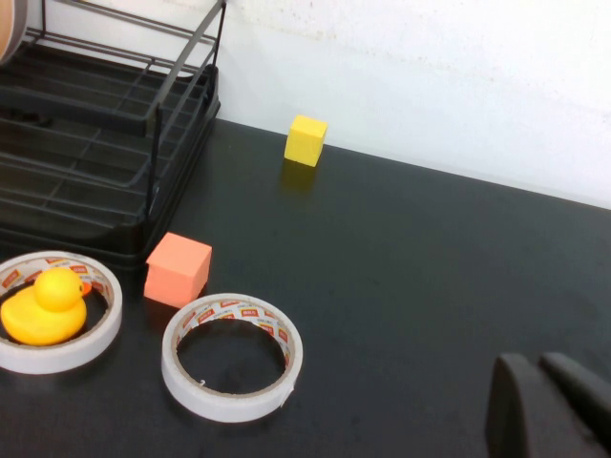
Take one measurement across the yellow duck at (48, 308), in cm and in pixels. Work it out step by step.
True size ≈ 4.2 cm
Opposite edges: (31, 286), (70, 336)
Size in pixels = sqrt((70 - 31)^2 + (336 - 286)^2) = 63 px
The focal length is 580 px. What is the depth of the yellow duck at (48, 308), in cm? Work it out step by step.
Depth = focal length * true size / size in pixels = 580 * 4.2 / 63 = 38.7 cm
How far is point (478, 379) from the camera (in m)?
0.452
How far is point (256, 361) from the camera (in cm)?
41.7
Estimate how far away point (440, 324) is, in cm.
48.6
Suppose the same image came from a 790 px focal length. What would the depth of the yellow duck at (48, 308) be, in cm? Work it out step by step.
Depth = focal length * true size / size in pixels = 790 * 4.2 / 63 = 52.7 cm
